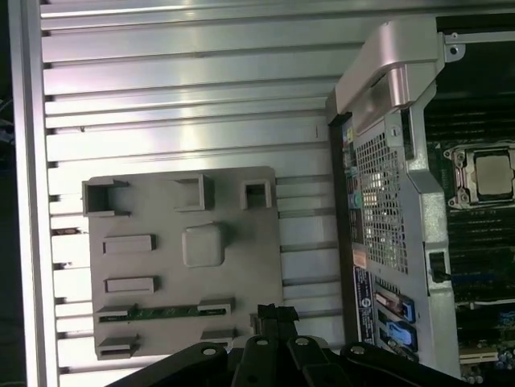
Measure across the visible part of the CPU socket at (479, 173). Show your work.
Actual size ≈ 7.0 cm
Opposite edges: (478, 144), (482, 206)
Size in pixels = √((482 - 478)² + (206 - 144)²) = 62 px
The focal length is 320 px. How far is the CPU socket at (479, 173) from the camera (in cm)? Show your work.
Distance = focal length × actual size / size in pixels = 320 × 7.0 / 62 = 36.1 cm
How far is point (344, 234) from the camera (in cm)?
35.8
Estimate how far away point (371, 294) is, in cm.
35.7
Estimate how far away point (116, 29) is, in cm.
38.0
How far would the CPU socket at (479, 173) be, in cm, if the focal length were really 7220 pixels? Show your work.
Distance = focal length × actual size / size in pixels = 7220 × 7.0 / 62 = 815.2 cm
